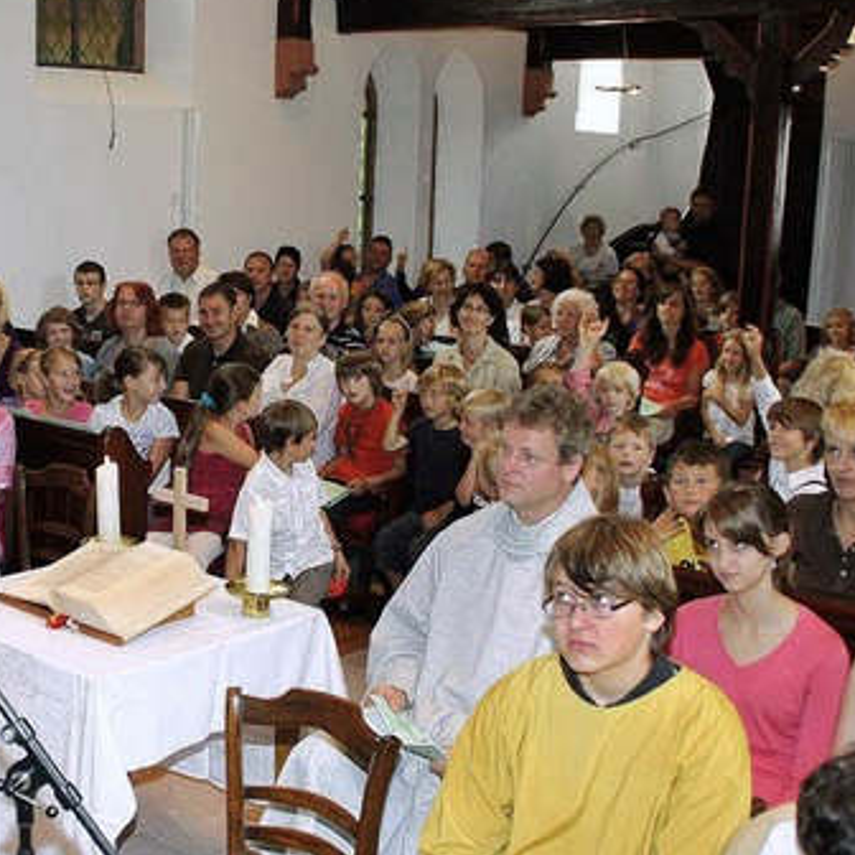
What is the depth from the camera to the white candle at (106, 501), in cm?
443.0
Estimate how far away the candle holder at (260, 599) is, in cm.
419.1
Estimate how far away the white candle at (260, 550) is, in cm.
413.7
